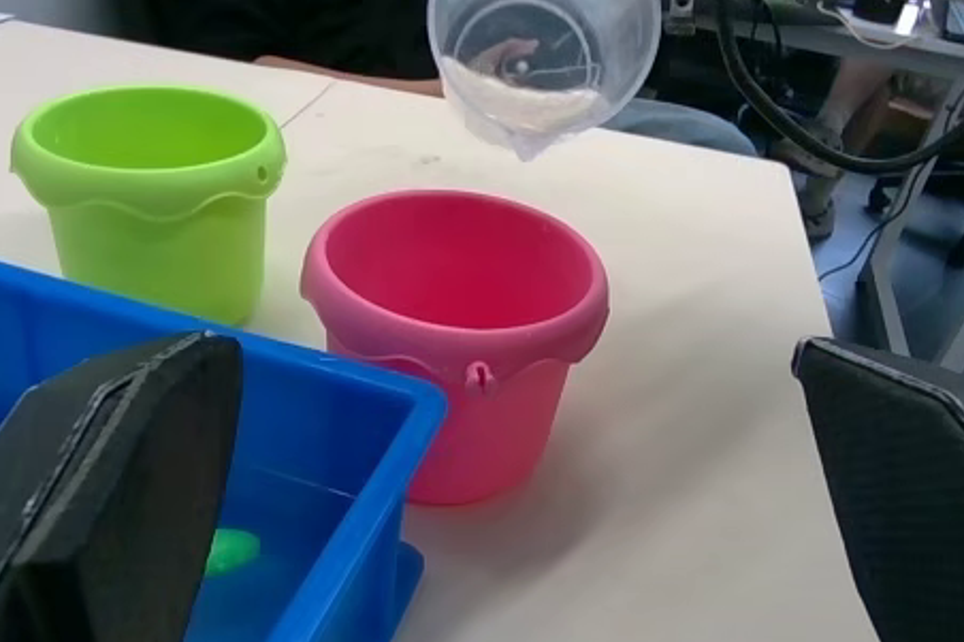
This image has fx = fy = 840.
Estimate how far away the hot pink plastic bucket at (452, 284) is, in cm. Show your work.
Actual span ≈ 12.5 cm
Edges: (403, 192), (542, 449)
Span in the image = √((542 − 403)² + (449 − 192)²) = 292 px
Depth = focal length × actual span ÷ span in the image = 840 × 12.5 ÷ 292 = 36.0 cm
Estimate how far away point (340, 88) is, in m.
0.747
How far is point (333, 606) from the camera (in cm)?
20.2
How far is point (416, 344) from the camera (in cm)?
28.0
